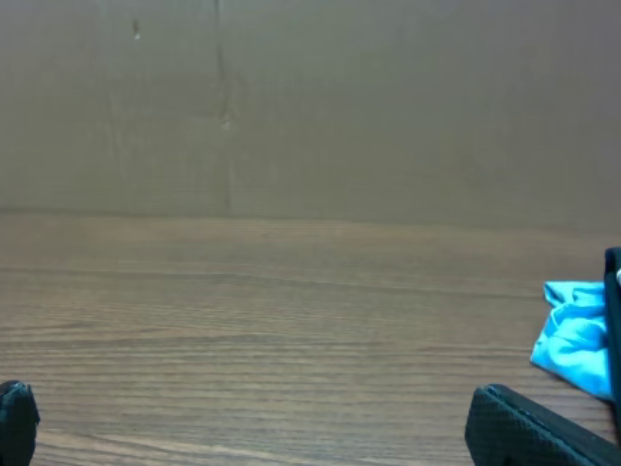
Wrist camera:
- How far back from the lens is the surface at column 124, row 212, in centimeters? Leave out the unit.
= 64
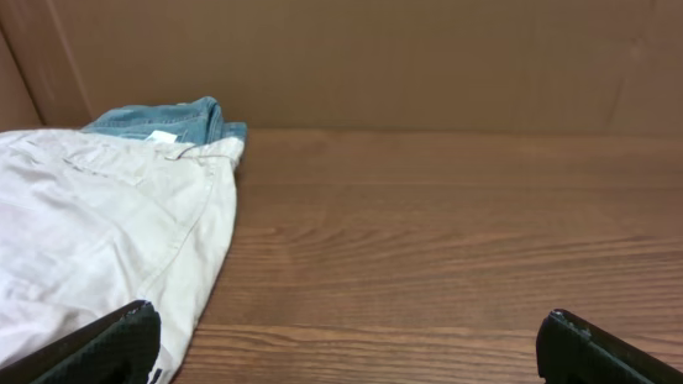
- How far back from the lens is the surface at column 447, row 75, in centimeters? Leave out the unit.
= 57
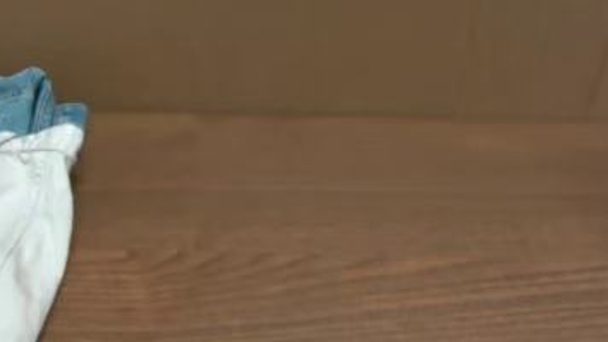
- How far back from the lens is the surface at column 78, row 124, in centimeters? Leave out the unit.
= 55
